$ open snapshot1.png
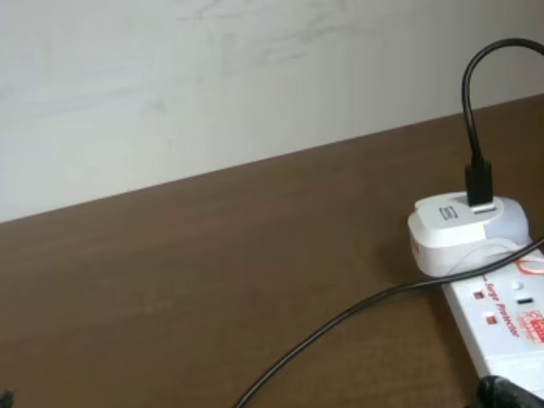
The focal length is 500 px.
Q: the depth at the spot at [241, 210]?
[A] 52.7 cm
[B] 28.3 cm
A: A
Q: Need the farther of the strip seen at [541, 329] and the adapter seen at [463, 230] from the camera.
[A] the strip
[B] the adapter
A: B
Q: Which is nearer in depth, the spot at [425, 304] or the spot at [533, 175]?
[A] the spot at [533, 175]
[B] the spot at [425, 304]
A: B
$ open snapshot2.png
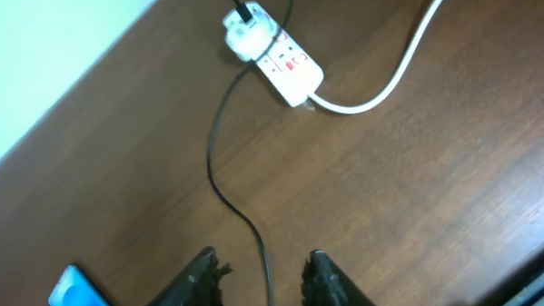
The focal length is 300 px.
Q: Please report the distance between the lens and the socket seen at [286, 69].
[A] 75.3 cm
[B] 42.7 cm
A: B
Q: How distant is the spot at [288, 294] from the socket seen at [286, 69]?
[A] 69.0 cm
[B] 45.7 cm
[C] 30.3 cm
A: C
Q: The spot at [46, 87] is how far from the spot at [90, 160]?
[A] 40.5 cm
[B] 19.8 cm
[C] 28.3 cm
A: B
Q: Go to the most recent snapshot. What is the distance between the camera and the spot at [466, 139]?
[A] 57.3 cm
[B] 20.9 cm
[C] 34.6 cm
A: C
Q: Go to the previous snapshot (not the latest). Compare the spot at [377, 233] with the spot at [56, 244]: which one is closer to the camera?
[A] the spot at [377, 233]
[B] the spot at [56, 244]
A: A
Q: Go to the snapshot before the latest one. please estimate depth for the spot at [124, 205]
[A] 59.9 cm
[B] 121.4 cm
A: A
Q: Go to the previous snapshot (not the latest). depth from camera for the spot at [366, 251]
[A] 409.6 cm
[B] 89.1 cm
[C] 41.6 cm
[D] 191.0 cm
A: C
